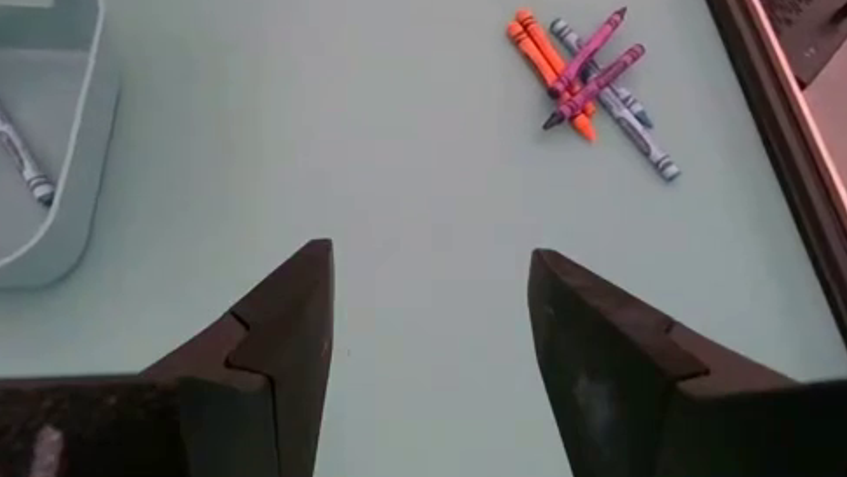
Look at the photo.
What's the z-distance of the blue crayon at (6, 137) from the camera, in cm? Answer in JSON.
Answer:
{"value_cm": 30}
Estimate how far the blue crayon at (6, 137) sits to the left or right of the gripper tips. (Unit: cm) Answer in JSON. Count left as positive.
Answer:
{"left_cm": 21}
